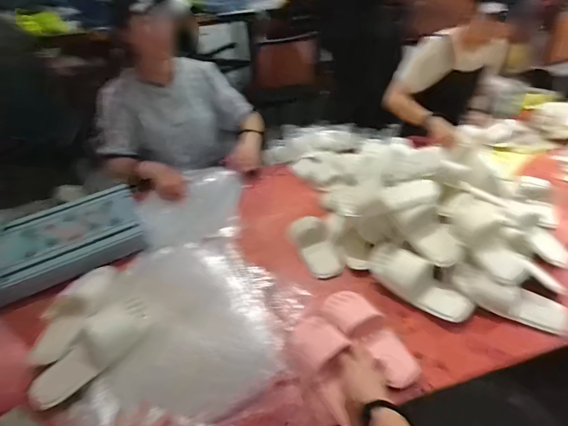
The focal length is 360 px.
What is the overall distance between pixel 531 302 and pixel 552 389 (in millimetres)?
439

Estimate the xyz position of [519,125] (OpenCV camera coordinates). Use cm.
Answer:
(88.8, -33.0, 134.5)

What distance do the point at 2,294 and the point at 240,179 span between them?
684 millimetres

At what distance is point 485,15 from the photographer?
1211mm

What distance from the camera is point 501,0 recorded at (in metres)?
1.180

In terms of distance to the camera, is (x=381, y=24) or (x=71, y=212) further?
(x=381, y=24)

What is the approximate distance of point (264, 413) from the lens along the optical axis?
65.4cm

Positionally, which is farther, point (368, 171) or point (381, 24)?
point (381, 24)

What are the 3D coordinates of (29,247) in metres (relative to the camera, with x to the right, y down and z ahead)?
(-0.672, 0.091, 0.990)

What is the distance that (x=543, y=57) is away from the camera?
1795 mm

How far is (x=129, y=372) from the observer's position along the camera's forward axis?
2.411 ft

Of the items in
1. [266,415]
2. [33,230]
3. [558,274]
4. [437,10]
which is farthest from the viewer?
[437,10]

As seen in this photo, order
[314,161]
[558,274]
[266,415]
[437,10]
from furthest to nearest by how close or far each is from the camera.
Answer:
1. [437,10]
2. [314,161]
3. [558,274]
4. [266,415]

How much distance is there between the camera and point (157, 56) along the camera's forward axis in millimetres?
1183

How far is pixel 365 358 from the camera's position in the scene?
0.688 m

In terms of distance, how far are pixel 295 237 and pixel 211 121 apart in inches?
27.19

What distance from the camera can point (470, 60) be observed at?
1305mm

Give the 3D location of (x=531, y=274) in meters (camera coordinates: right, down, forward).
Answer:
(0.516, 0.128, 0.743)

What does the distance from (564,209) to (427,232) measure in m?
0.487

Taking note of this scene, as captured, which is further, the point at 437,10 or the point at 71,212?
the point at 437,10

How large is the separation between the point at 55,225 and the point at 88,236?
168 millimetres

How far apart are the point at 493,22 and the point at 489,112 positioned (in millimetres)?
387

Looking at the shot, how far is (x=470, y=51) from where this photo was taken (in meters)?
1.283
